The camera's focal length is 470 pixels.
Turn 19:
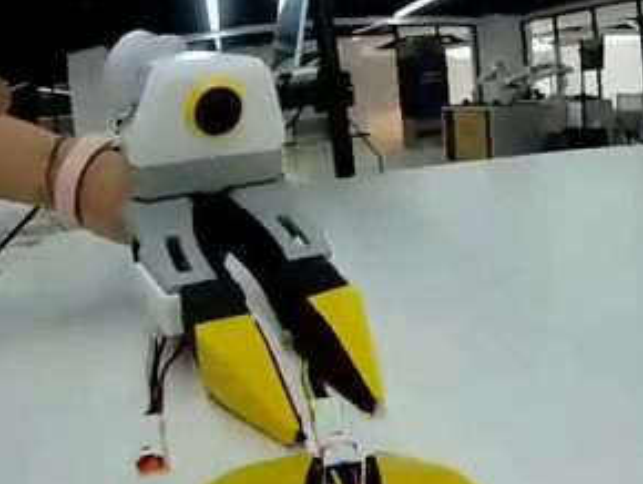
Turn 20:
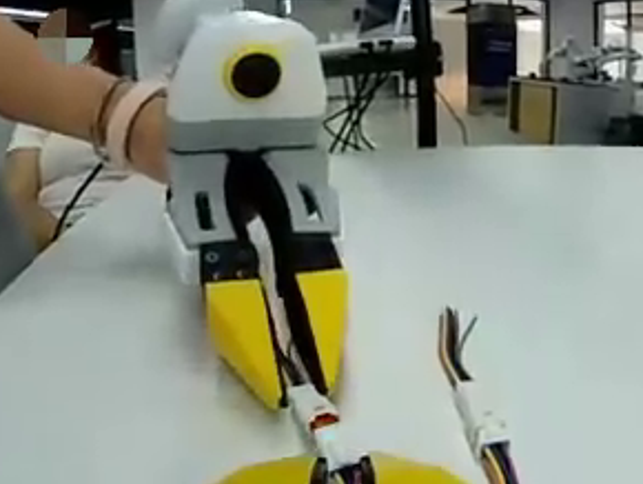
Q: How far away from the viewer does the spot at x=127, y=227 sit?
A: approximately 38.8 cm
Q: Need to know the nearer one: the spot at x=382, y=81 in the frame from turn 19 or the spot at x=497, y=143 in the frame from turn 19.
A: the spot at x=497, y=143 in the frame from turn 19
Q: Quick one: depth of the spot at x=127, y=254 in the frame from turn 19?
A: approximately 40.6 cm
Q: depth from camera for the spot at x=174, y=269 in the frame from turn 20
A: approximately 29.9 cm
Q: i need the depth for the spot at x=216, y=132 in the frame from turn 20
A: approximately 21.1 cm
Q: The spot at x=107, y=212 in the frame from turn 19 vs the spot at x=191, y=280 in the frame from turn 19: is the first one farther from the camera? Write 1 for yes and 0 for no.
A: 1
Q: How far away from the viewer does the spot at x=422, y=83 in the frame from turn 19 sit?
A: approximately 560.3 cm
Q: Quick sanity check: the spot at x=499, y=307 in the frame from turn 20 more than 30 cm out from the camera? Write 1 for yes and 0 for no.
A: 0
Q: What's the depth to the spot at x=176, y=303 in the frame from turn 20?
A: approximately 25.7 cm
